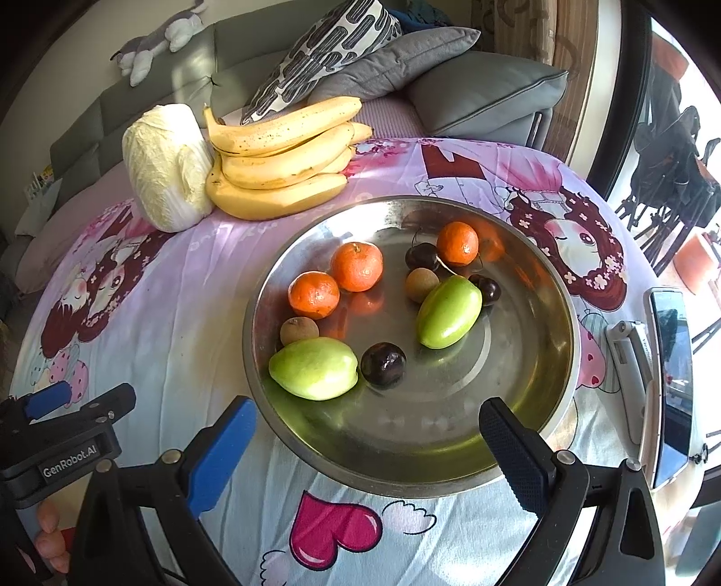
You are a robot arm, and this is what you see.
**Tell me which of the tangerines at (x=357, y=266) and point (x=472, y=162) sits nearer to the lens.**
The tangerines at (x=357, y=266).

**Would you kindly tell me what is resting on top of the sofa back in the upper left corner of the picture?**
It is a grey and white plush toy.

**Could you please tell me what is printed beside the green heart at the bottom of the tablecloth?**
The heart is actually pink rather than green, and it has small white wings printed beside it.

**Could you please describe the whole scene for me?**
A round metal bowl holding several pieces of fruit sits on a table covered with a cartoon-patterned cloth. Bananas and a pale leafy cabbage lie behind the bowl, and a sofa with cushions is in the background. Black gripper arms reach in from the bottom of the view.

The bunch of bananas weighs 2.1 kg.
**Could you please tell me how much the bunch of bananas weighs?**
The bunch of bananas weighs 2.1 kg.

